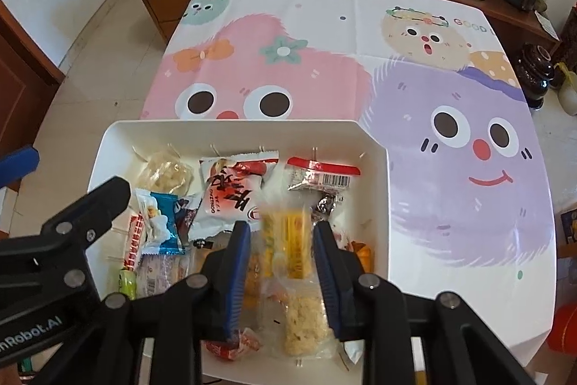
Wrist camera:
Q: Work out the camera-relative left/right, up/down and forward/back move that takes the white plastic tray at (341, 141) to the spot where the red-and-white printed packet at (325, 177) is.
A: Left: 0.4 inches, then down: 1.5 inches, then forward: 1.4 inches
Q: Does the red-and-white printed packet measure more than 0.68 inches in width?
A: Yes
